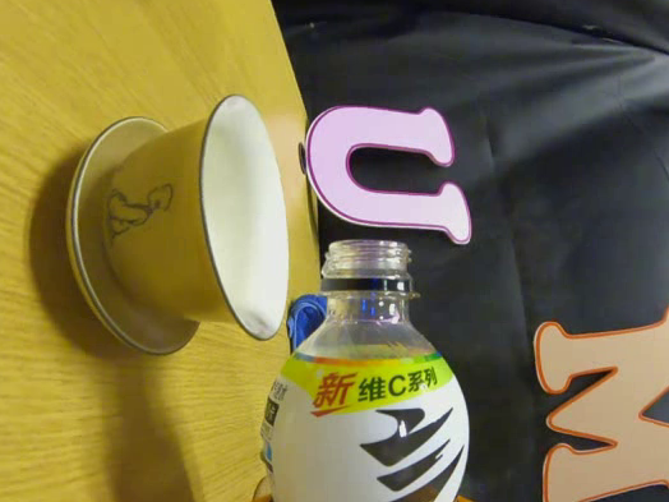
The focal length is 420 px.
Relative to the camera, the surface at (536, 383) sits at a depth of 578 mm.
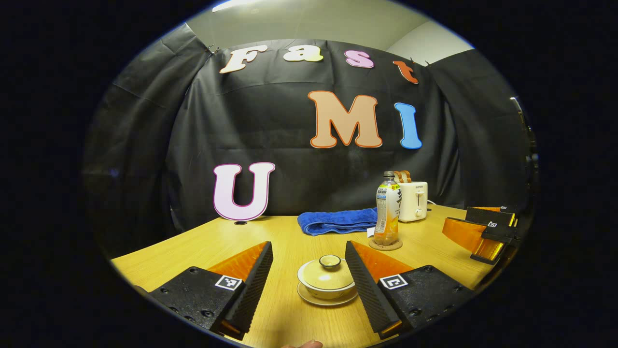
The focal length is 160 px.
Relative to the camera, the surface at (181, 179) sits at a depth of 553 mm.
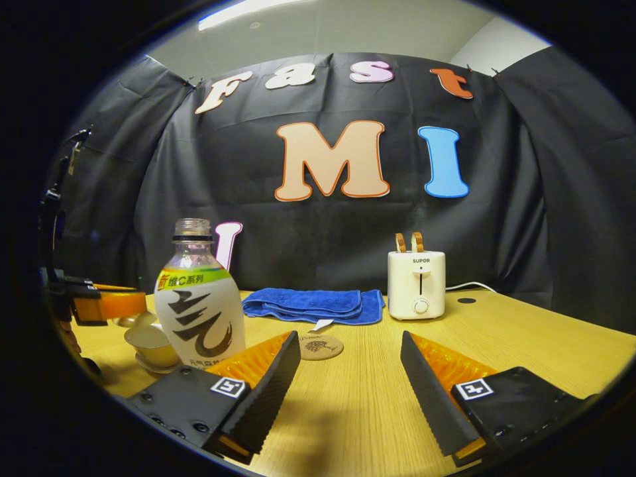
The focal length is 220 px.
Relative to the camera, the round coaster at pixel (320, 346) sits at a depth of 322 mm.
